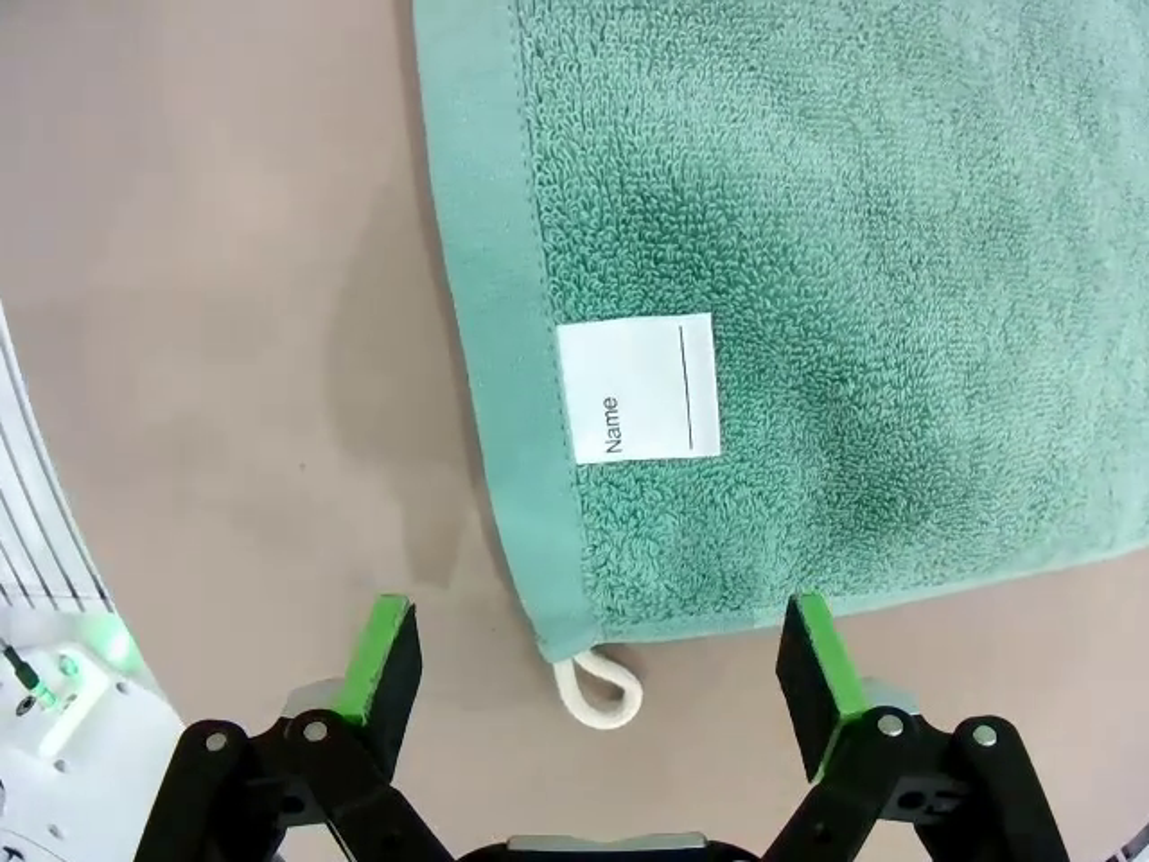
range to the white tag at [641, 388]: 13cm.
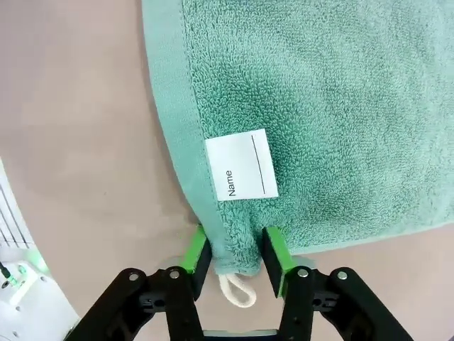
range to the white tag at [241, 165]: 13cm.
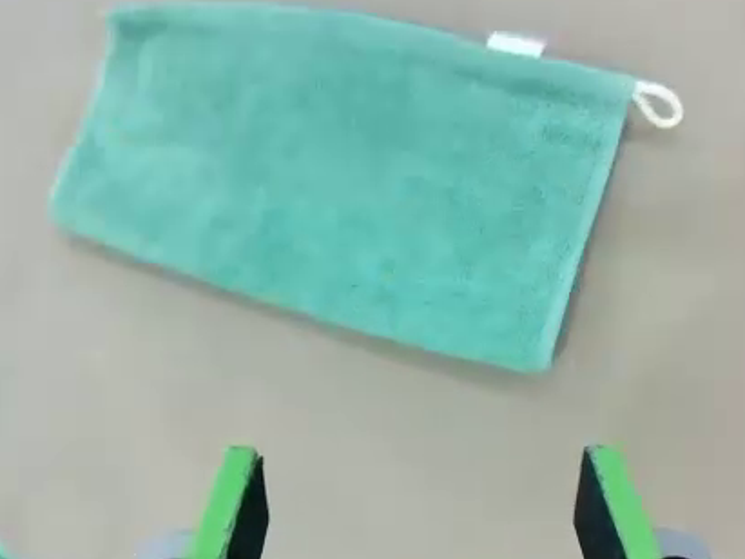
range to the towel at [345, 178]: 37cm.
